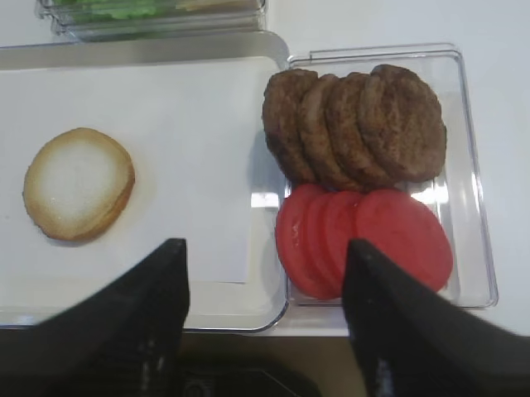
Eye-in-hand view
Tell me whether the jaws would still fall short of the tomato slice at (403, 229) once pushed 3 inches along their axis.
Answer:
Yes
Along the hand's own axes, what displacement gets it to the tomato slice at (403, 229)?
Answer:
3.9 inches right, 2.7 inches down and 6.1 inches forward
